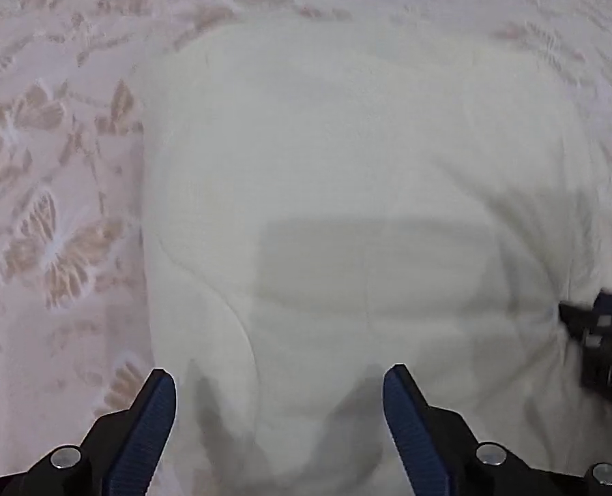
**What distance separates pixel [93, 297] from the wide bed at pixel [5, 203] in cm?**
13.5

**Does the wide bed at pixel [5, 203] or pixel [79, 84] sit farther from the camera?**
pixel [79, 84]

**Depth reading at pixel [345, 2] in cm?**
43.2

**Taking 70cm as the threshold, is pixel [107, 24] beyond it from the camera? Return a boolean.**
false

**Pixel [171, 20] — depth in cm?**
40.7

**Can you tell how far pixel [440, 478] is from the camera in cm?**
7.0

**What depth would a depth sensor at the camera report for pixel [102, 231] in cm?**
26.8

